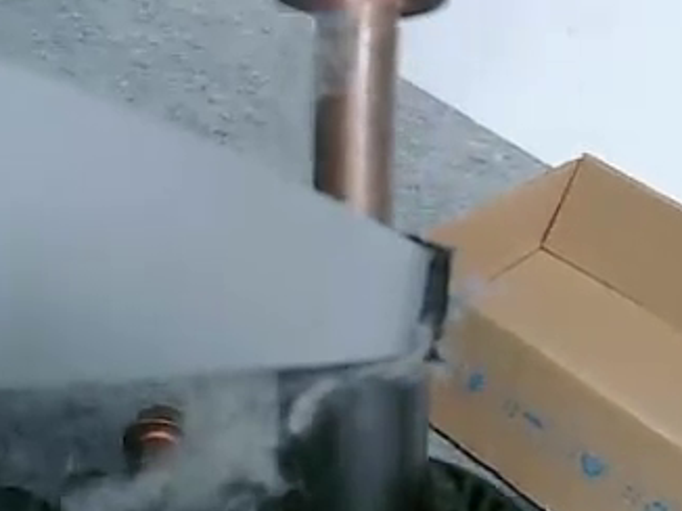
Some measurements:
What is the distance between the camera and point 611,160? The depth is 502 millimeters.
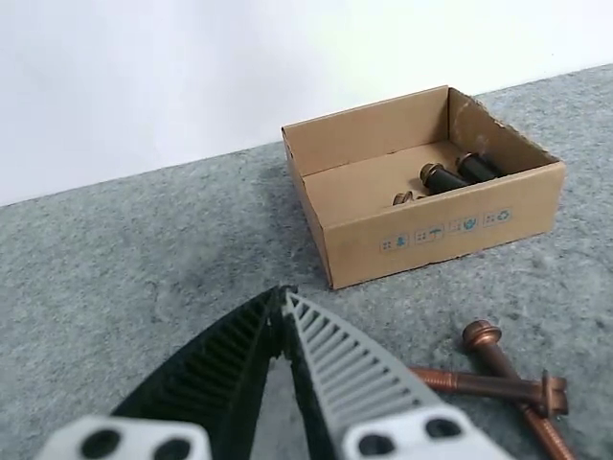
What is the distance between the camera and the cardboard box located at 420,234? The depth is 260 millimeters.
